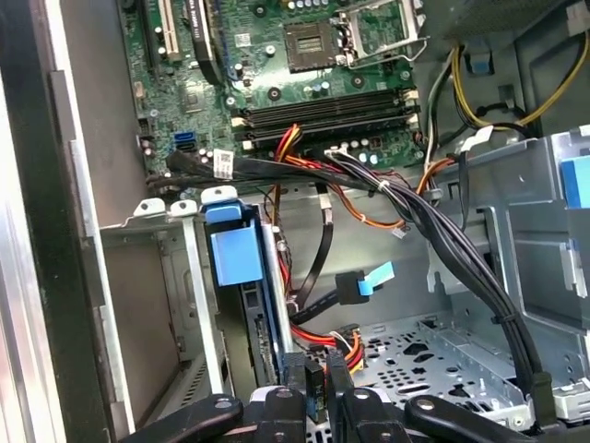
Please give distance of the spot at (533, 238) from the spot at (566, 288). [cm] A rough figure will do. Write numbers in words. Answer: three centimetres
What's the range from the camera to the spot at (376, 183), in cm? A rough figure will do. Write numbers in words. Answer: twenty-six centimetres
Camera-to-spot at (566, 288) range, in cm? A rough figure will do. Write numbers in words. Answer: nineteen centimetres
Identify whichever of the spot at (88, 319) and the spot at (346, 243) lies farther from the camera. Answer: the spot at (346, 243)
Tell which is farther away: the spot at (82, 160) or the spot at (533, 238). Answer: the spot at (533, 238)
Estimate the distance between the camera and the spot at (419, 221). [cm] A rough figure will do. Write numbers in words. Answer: twenty-five centimetres
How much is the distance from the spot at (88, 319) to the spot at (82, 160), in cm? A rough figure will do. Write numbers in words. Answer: seven centimetres
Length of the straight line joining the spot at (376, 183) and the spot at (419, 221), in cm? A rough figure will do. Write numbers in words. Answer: four centimetres
